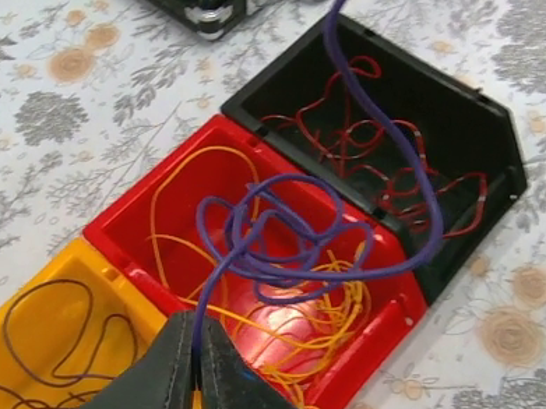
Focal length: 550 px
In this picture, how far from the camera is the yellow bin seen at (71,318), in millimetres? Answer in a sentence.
The depth is 352 millimetres.
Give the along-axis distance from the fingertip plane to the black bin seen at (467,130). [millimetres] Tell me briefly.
The black bin seen at (467,130): 222 millimetres.
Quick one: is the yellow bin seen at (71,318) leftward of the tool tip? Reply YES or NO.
YES
